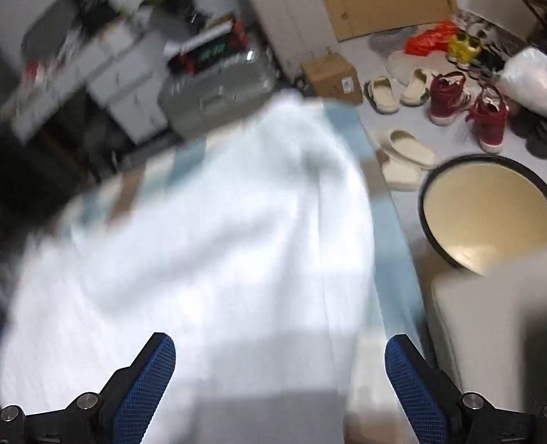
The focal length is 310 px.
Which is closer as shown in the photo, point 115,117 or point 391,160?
point 391,160

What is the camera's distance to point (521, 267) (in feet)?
0.432

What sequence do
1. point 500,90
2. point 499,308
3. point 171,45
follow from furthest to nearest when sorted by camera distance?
point 171,45, point 500,90, point 499,308

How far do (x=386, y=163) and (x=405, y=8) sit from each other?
1265 millimetres

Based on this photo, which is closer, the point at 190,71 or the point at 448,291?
the point at 448,291

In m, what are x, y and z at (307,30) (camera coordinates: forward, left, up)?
(1.091, -0.133, 0.789)

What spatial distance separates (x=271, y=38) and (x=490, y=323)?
1279mm

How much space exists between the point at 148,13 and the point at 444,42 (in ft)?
4.699

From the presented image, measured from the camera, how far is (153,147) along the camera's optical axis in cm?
156.6

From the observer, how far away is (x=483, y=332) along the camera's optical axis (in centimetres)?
12.6

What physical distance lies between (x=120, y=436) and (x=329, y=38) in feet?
4.502

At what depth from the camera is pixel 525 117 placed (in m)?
0.716

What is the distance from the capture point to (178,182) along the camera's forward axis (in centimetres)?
40.6

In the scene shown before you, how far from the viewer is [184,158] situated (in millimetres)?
442

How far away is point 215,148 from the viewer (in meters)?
0.421

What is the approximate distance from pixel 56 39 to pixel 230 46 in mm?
1187

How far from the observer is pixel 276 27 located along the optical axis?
1.078 metres

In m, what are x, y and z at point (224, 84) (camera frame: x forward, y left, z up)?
(1.080, 0.186, 0.523)

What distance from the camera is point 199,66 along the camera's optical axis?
3.419 feet

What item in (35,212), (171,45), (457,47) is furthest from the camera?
(35,212)

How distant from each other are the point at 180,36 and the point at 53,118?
96.8 centimetres

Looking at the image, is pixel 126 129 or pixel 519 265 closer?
pixel 519 265

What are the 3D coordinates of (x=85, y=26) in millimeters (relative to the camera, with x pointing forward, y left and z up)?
(1038, 874, 950)
